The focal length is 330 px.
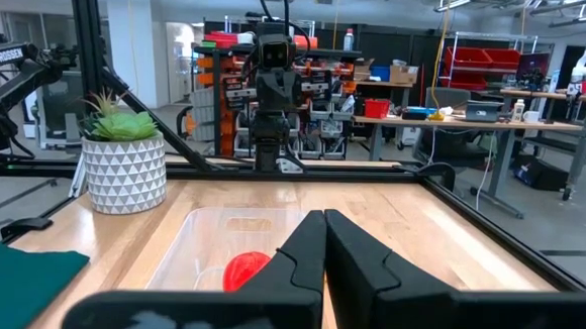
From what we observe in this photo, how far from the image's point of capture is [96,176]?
0.544m

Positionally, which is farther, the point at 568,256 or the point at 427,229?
the point at 568,256

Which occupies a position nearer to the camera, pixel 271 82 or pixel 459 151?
pixel 271 82

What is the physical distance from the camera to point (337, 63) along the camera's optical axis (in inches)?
93.04

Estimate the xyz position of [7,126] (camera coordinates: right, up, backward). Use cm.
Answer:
(-63.1, 8.4, -71.2)

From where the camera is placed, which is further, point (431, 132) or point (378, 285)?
point (431, 132)

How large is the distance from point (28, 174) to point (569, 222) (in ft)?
11.845

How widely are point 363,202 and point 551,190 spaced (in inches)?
152.56

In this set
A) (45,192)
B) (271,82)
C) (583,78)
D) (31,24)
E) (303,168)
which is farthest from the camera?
(31,24)

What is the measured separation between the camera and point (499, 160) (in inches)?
119.57

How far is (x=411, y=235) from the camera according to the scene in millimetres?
543

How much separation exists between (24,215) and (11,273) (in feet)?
8.724

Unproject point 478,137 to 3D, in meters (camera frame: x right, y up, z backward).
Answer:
(1.909, 0.275, -3.371)

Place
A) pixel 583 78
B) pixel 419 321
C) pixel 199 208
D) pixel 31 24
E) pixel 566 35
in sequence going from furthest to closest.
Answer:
1. pixel 566 35
2. pixel 31 24
3. pixel 583 78
4. pixel 199 208
5. pixel 419 321

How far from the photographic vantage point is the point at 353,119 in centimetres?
240.0

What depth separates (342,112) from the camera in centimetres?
238.9

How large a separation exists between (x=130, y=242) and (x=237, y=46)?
216.6cm

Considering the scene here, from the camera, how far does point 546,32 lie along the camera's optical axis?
16.723 ft

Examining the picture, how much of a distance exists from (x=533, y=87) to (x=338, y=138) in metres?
2.590

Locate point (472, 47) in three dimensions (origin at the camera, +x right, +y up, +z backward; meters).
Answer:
(2.636, 1.715, -4.813)

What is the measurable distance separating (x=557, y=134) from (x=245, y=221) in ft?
14.463

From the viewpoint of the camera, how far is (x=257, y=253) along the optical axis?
0.370m

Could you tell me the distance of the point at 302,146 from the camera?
2.543 meters
